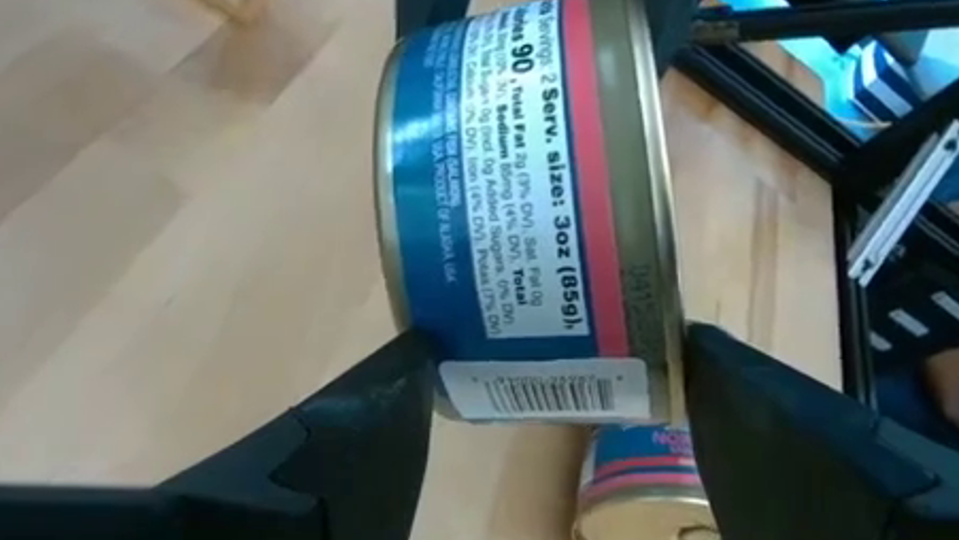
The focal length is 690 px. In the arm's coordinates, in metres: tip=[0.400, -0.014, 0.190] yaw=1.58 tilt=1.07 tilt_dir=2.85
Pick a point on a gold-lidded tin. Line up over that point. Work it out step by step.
Gold-lidded tin: pixel (524, 198)
Where the gripper would land: (558, 358)
Offset right in the image ≈ -0.016 m
Offset up in the image ≈ 0.015 m
Image right, in the arm's axes = (cos(yaw), sin(yaw)) = (cos(1.58), sin(1.58)) = (-0.009, 1.000)
Image up, in the arm's axes = (-sin(yaw), cos(yaw)) = (-1.000, -0.009)
Move = offset right × image right + offset up × image up = -0.016 × (-0.009, 1.000) + 0.015 × (-1.000, -0.009) = (-0.015, -0.016) m
Target = tip + move = (0.400, -0.014) + (-0.015, -0.016) = (0.385, -0.030) m
Length of the move = √((-0.015)² + (-0.016)²) = 0.022 m
Already lined up (within 0.02 m)? 0.022 ≥ 0.02, so no
